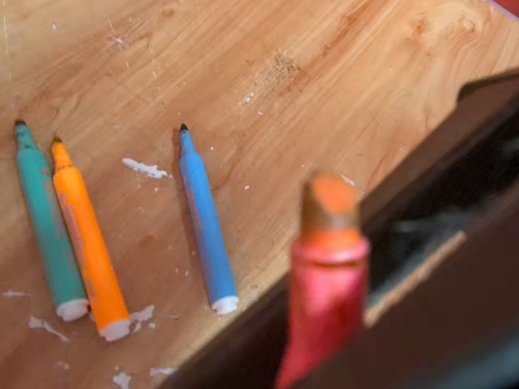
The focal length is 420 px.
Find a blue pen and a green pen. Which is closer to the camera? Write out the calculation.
Blue pen: at (212, 249), depth ≈ 24.8 cm
Green pen: at (63, 275), depth ≈ 22.1 cm
Comparison: 22.1 < 24.8
Closer: green pen
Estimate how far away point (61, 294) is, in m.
0.217
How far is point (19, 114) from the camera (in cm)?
26.5
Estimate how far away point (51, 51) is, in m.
0.290
